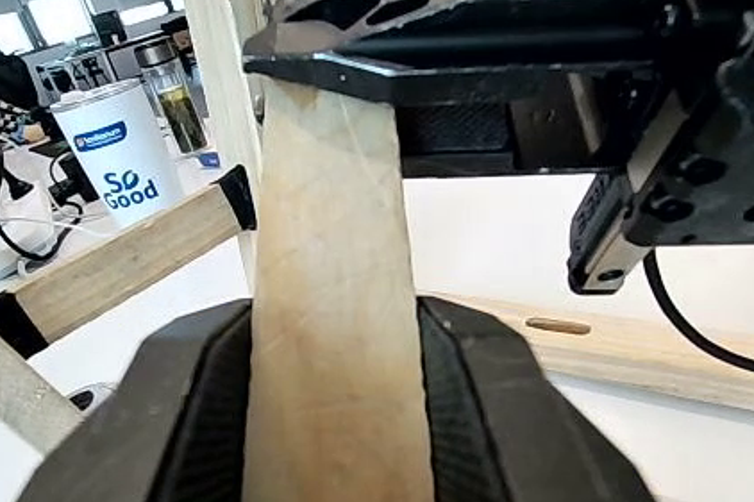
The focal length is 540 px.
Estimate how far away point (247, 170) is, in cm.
24.5
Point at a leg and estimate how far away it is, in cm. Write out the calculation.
Pixel: (322, 220)
Endpoints: (251, 355), (421, 362)
Apparent span = √((421 − 251)² + (362 − 355)²) = 170 px
Actual span ≈ 2.7 cm
Distance = focal length × actual span / apparent span = 540 × 2.7 / 170 = 8.6 cm
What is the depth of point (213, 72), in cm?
23.8
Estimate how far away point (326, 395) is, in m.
0.083
